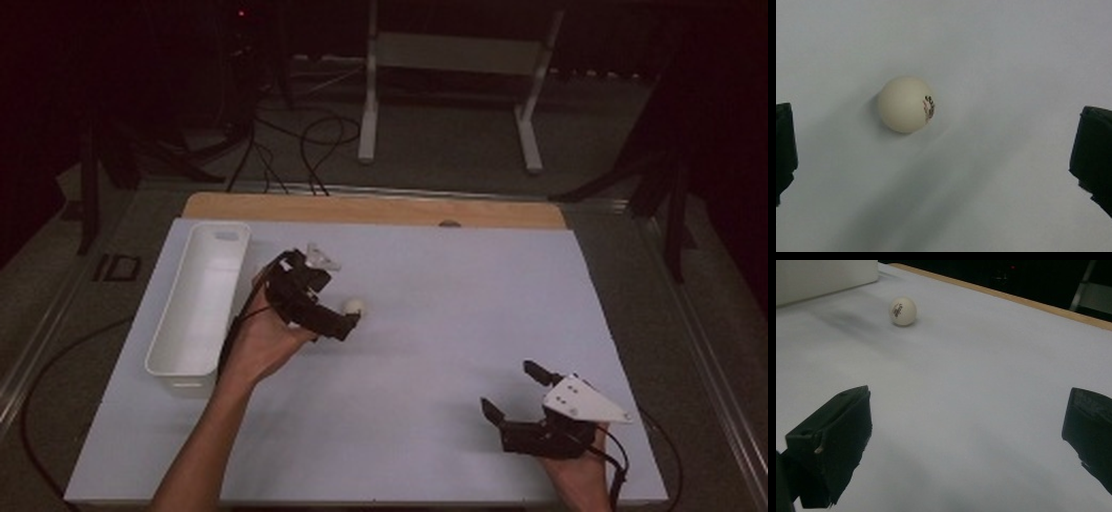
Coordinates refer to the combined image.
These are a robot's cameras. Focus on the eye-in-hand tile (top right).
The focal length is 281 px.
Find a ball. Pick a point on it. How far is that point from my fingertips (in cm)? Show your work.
Where the fingertips would meet: pixel (931, 122), depth ~ 11.4 cm
Ball: pixel (907, 104), depth ~ 18.0 cm
Ahead = object depth - fingertip depth = 18.0 - 11.4 = 6.6 cm
Right of the fingertips ~ -0.9 cm
Down from the fingertips ~ -0.7 cm
Straight-line distance = sqrt(ahead**2 + right**2 + down**2) = sqrt(6.6**2 + (-0.9)**2 + (-0.7)**2) = 6.7 cm
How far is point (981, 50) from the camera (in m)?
0.238
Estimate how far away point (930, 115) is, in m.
0.190
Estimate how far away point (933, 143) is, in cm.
20.7
